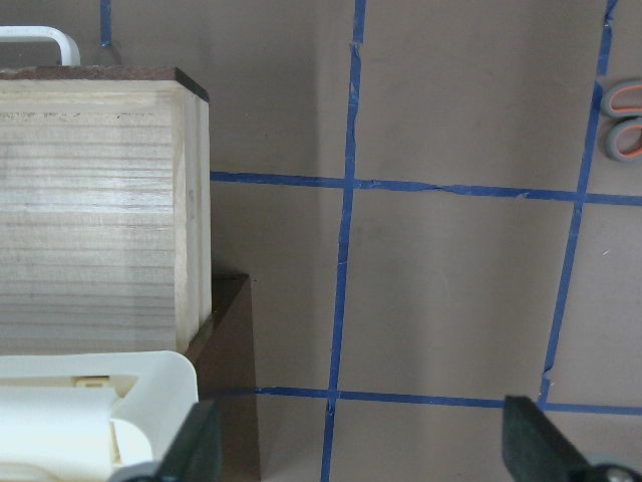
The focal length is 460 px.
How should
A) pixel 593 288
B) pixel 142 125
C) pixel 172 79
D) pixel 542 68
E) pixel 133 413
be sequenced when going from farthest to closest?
pixel 593 288, pixel 542 68, pixel 142 125, pixel 172 79, pixel 133 413

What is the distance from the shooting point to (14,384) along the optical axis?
0.850 feet

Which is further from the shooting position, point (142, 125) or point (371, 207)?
point (371, 207)

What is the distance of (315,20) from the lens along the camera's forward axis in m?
0.444

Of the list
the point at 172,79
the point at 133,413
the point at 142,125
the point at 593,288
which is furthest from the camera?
the point at 593,288

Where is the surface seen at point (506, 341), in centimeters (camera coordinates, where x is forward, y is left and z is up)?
(51.2, -19.8, -11.5)

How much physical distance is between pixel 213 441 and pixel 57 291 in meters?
0.303

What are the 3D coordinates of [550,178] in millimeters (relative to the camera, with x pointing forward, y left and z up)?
(473, -228, 61)

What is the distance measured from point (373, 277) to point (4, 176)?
0.346m

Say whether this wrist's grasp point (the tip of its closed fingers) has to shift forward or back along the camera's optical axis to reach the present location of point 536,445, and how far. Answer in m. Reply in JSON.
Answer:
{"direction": "back", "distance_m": 0.037}

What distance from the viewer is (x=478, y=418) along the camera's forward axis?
532mm

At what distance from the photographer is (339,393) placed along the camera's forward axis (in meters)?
0.528

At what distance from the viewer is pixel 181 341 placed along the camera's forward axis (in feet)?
1.069

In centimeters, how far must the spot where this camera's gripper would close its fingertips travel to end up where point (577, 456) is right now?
7.0

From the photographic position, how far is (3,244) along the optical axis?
373 millimetres

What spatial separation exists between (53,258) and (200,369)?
16.4cm

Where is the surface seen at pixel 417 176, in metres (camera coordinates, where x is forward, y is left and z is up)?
(0.474, -0.093, 0.063)

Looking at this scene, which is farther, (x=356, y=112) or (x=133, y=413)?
(x=356, y=112)

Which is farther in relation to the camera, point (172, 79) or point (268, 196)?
point (268, 196)

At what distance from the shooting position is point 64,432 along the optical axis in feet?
0.760

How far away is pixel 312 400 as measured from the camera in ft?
1.738

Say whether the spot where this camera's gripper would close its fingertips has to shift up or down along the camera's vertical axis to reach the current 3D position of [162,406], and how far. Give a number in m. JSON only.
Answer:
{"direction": "down", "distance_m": 0.030}

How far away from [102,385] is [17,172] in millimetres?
208

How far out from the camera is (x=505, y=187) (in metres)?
0.476

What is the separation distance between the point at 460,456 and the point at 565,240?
27.6cm

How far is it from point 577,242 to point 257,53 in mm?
380

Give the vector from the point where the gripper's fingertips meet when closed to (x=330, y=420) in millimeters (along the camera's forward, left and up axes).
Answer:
(375, 7, -150)
